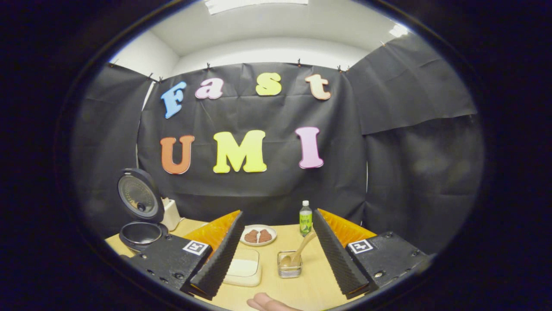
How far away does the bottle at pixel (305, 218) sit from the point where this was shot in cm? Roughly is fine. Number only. 60
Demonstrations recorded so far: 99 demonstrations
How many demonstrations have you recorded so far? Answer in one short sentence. I have recorded 99 demonstrations so far.
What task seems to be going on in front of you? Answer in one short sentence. It looks like a food-handling task is being set up or carried out at a table with a gripper.
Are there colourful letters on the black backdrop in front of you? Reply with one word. Yes
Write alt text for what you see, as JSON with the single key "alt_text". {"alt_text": "Fisheye view between two gripper fingers of a table with food and containers, in front of a black curtain."}
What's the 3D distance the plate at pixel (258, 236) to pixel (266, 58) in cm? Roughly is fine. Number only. 164
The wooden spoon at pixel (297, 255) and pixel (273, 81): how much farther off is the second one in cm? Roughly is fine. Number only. 62
